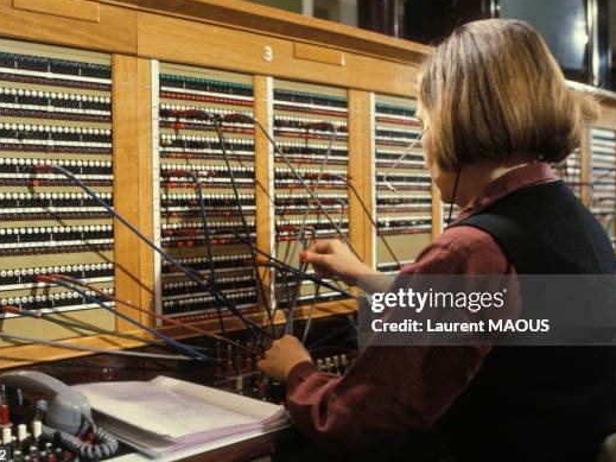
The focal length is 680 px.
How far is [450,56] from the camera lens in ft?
4.25

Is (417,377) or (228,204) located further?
(228,204)

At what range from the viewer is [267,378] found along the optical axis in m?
1.55

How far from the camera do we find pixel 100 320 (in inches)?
65.7

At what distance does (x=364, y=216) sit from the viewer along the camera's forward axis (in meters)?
2.33

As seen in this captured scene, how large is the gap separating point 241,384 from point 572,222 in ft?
2.61

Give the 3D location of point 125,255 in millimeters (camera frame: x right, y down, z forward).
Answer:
(-465, 63, 1706)

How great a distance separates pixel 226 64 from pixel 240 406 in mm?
998

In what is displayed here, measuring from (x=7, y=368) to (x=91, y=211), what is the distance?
414mm

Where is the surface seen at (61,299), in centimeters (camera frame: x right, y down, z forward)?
(-59, 17, 161)

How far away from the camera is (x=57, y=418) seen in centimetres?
116

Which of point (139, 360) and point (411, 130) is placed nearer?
point (139, 360)

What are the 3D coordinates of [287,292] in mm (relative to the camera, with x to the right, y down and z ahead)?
(-63, 191, 2088)

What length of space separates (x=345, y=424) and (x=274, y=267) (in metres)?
0.95

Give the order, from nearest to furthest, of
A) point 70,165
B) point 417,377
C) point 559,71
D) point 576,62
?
point 417,377 → point 559,71 → point 70,165 → point 576,62

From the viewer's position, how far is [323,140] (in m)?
2.21

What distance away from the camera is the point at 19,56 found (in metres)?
1.53

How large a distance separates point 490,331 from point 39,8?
121cm

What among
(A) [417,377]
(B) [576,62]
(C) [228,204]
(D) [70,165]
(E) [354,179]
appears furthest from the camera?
(B) [576,62]

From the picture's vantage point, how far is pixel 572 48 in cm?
310

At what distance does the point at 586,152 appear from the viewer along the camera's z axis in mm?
3377

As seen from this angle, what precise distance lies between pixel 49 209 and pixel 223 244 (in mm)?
512
